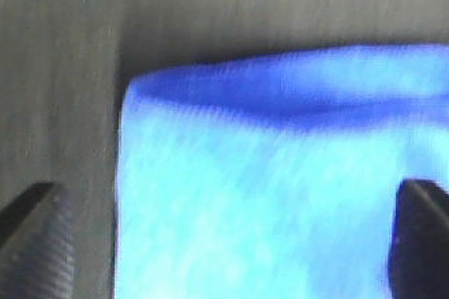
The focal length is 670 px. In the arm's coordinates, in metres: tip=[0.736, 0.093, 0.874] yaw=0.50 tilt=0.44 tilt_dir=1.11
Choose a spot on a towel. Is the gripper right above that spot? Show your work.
Towel: at (303, 220)
Where the gripper would land: (83, 91)
Gap right in the picture: about 0.072 m
Gap up in the picture: about -0.044 m
Picture right, in the arm's axes = (cos(yaw), sin(yaw)) = (cos(0.50), sin(0.50)) = (0.878, 0.479)
Picture up, in the arm's axes = (-sin(yaw), cos(yaw)) = (-0.479, 0.878)
Move = gap right * picture right + gap up * picture up = 0.072 * (0.878, 0.479) + (-0.044) * (-0.479, 0.878) = (0.084, -0.004) m
Goal = tip + move = (0.736, 0.093) + (0.084, -0.004) = (0.820, 0.089) m
Distance to move = sqrt(0.084^2 + (-0.004)^2) = 0.084 m
Lined up (within 0.02 m)? 0.084 >= 0.02, so no
